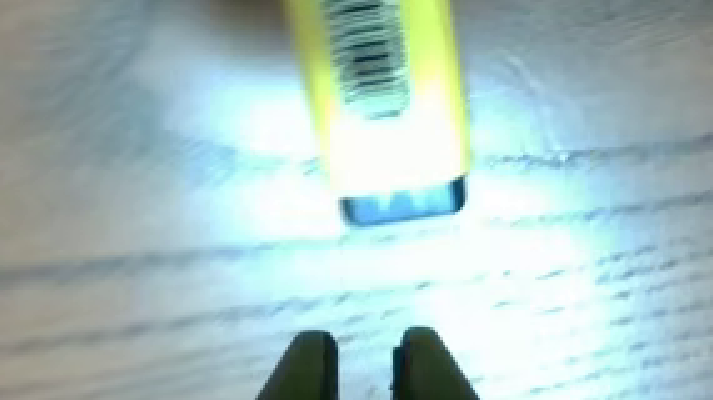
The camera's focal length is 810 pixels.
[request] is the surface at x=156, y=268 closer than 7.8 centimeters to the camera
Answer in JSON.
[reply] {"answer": false}
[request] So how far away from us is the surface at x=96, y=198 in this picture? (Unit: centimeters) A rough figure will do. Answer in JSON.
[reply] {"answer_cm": 15}
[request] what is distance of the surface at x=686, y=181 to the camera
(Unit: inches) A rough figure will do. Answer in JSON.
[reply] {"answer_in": 6}
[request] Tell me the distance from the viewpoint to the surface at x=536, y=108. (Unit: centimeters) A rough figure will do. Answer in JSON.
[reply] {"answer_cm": 14}
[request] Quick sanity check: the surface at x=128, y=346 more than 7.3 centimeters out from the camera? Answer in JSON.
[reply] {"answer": true}
